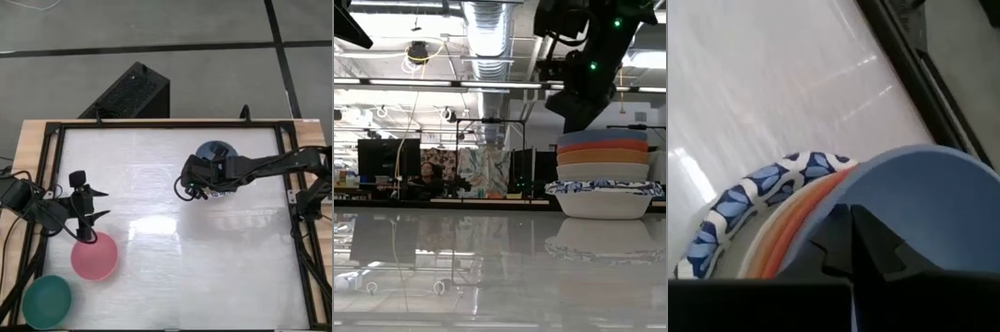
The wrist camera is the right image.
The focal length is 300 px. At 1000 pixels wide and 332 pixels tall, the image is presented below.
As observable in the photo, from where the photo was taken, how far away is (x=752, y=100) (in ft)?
0.80

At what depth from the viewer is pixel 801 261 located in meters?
0.06

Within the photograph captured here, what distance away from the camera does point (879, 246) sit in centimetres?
7.2

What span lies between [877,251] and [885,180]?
8.6 centimetres

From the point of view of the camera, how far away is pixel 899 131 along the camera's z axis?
0.34 metres

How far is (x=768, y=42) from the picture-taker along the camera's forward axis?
0.27 metres

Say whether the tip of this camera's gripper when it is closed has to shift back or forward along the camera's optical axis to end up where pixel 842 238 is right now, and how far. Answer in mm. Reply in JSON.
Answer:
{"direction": "back", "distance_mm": 33}

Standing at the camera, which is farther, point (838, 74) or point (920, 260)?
point (838, 74)

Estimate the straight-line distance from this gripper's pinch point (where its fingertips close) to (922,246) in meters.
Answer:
0.09

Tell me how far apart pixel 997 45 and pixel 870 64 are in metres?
2.17

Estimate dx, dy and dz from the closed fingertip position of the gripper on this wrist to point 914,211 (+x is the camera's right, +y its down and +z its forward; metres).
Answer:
(0.042, 0.006, 0.059)

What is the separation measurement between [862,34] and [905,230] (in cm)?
25.2

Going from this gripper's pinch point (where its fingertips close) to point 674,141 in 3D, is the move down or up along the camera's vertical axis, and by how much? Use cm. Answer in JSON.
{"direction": "up", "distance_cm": 3.7}

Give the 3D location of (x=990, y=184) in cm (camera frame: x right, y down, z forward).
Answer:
(8.0, 1.0, 15.8)

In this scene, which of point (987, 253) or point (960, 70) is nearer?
point (987, 253)

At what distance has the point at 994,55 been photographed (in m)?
2.04

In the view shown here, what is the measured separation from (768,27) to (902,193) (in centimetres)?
20.5

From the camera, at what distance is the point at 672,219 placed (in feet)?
0.62

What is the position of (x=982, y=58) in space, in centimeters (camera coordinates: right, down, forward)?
(94.2, -68.7, 195.7)

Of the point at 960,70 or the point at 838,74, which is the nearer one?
the point at 838,74

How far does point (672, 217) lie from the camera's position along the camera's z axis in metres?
0.19

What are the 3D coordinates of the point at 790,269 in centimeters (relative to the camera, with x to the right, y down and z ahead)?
(-0.9, 2.1, 6.0)

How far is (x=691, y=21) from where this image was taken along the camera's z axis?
230 mm

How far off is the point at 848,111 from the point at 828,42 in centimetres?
7.7

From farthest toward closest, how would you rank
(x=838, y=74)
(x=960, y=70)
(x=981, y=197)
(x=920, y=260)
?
(x=960, y=70) → (x=838, y=74) → (x=981, y=197) → (x=920, y=260)

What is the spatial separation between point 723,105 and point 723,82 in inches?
0.79

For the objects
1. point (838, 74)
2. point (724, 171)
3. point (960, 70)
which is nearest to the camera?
point (724, 171)
